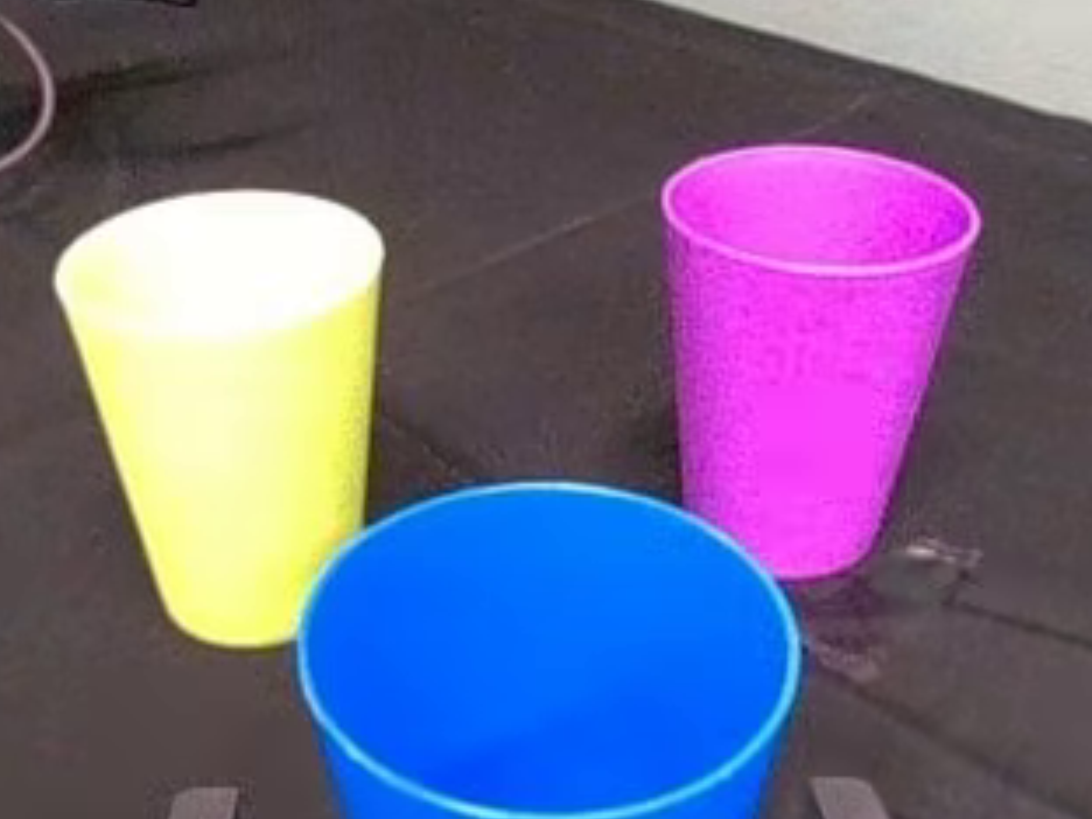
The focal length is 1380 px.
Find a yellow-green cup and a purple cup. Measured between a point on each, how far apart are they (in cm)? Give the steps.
Yellow-green cup: pixel (222, 404), depth ~ 25.1 cm
Purple cup: pixel (810, 351), depth ~ 27.1 cm
Offset across the image ~ 11.3 cm
Depth offset = 27.1 - 25.1 = 2.0 cm
Total distance = sqrt(offset across the image**2 + depth offset**2) = sqrt(11.3**2 + 2.0**2) = 11.5 cm
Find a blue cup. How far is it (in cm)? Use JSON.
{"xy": [554, 771], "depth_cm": 22.6}
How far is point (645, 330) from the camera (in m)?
0.408
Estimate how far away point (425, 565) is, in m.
0.202
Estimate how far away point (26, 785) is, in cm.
26.4
